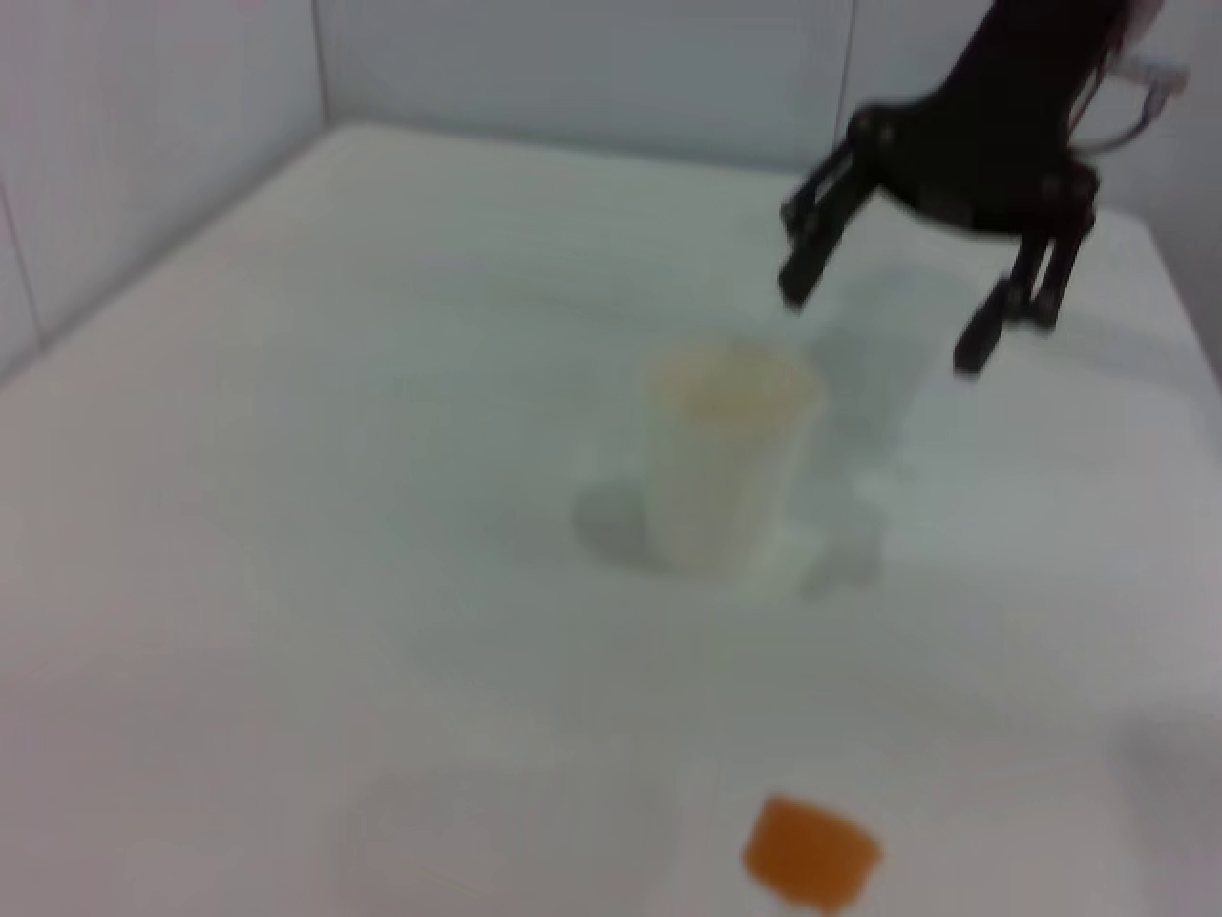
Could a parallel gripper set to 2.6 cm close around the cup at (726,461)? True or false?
False
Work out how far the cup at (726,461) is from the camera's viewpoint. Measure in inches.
16.5 in
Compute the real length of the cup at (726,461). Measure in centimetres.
9.4 cm
